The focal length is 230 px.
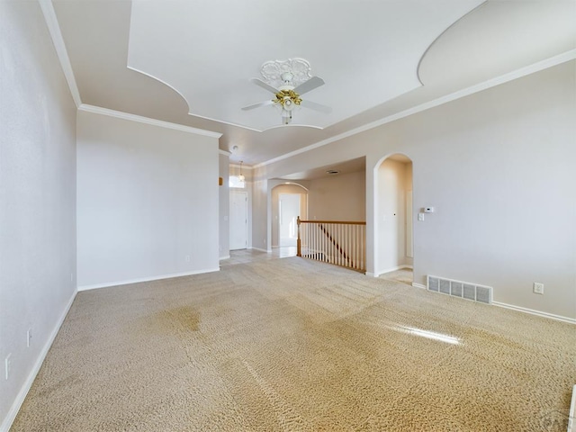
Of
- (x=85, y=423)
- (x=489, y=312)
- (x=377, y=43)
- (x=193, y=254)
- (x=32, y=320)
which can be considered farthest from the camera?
(x=193, y=254)

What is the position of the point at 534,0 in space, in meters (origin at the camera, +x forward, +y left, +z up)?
(1.86, -1.97, 1.73)

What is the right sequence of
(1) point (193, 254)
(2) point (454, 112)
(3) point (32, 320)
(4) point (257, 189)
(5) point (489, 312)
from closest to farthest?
(3) point (32, 320) < (5) point (489, 312) < (2) point (454, 112) < (1) point (193, 254) < (4) point (257, 189)

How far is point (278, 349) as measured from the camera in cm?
208

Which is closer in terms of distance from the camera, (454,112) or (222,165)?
(454,112)

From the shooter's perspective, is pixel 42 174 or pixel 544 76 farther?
pixel 544 76

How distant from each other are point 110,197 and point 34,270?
2461mm

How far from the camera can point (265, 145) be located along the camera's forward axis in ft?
18.9

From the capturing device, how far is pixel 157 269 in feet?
14.2

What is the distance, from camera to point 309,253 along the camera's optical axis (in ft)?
22.8

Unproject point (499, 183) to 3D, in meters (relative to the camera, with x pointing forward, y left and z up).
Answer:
(2.98, -2.70, 0.42)

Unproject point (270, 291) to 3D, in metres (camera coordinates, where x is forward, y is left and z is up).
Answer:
(3.70, 0.28, -1.20)

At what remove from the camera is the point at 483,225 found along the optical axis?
3.11 m

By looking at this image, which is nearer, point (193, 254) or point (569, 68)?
point (569, 68)

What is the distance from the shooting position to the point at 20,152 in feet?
5.04

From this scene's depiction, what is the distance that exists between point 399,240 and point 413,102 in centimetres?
294

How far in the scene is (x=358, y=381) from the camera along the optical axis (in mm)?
1679

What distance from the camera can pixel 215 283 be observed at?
4133 mm

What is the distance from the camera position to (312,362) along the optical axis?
1.90 metres

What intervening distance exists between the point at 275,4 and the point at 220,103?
6.34 ft

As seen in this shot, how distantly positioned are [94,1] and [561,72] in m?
4.60

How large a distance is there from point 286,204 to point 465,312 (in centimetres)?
819

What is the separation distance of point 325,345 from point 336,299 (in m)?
1.24
